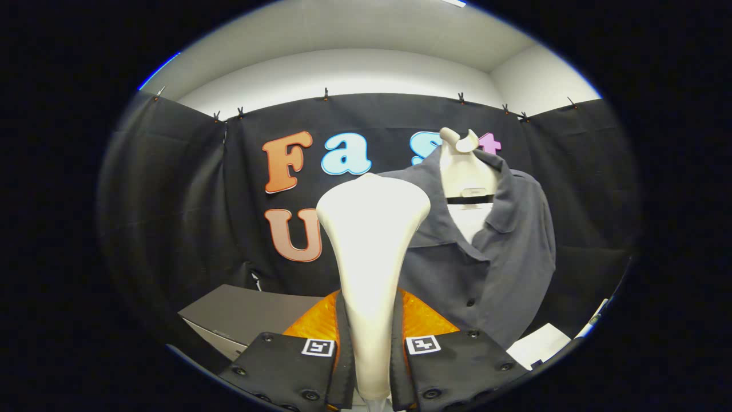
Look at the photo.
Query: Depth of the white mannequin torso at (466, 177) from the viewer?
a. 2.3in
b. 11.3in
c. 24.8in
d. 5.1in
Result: b
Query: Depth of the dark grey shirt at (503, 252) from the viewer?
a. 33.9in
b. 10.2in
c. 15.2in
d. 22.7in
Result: b
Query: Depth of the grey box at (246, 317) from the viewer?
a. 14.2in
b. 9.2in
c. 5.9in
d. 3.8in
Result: a
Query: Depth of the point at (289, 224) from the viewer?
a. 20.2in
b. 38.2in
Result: b
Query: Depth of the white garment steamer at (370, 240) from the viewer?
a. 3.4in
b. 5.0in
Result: b
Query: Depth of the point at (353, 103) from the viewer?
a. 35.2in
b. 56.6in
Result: a
